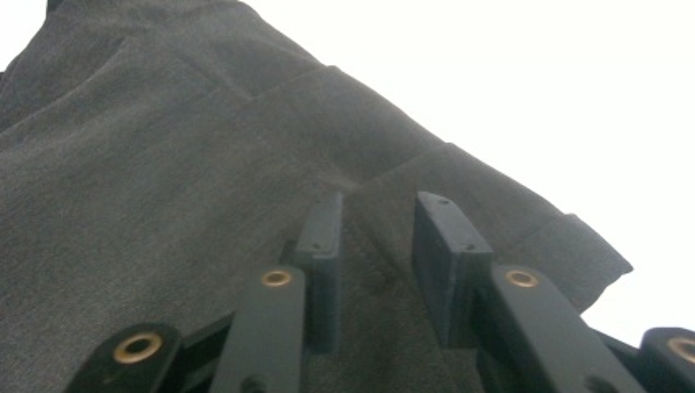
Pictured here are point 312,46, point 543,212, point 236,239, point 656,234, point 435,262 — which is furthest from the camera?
point 312,46

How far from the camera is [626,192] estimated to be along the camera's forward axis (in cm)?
20.2

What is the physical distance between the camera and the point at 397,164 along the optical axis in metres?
0.146

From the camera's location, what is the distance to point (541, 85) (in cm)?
23.6

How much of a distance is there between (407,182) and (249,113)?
0.066m

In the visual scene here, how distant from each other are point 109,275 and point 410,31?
239 mm

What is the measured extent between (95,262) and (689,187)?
292 mm

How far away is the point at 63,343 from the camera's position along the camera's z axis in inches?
3.81

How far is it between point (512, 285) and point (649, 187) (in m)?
0.201

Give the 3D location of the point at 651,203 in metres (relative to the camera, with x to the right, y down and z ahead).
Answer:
(0.171, 0.004, 0.199)

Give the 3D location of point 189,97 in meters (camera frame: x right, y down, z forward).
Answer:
(-0.058, -0.037, 0.132)

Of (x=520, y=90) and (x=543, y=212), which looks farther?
(x=520, y=90)

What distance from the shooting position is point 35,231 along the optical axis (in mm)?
111

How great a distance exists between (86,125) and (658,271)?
0.264 meters

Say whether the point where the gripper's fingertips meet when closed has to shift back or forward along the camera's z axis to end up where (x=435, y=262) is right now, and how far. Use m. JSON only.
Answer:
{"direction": "back", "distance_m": 0.031}

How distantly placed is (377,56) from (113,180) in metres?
0.186

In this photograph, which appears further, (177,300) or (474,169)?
(474,169)

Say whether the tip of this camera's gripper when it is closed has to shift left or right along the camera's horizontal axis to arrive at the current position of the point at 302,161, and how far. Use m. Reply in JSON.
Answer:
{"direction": "left", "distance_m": 0.025}

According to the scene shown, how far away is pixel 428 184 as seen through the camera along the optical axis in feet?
0.470

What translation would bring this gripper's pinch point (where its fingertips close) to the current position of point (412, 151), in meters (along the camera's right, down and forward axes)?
(0.019, -0.026, 0.038)

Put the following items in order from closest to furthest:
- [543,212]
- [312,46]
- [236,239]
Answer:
[236,239] → [543,212] → [312,46]

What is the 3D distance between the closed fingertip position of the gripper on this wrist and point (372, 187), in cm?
2.5

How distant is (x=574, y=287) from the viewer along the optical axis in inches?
4.59

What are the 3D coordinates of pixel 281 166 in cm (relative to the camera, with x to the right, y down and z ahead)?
(-2.4, -1.1, 12.8)

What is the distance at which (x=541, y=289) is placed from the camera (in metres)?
0.064

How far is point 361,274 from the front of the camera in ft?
0.368
